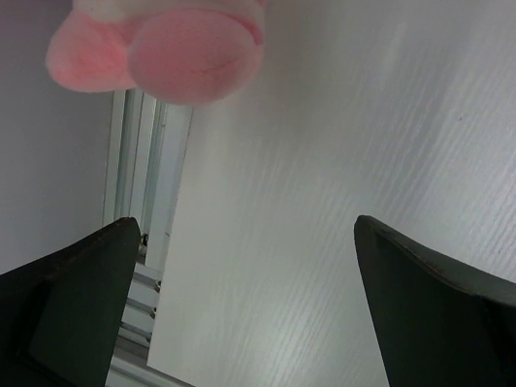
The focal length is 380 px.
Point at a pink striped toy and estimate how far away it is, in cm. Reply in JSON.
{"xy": [160, 22], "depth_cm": 13.4}
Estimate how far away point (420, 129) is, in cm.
18.7
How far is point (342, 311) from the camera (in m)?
0.240
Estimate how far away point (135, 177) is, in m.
0.264
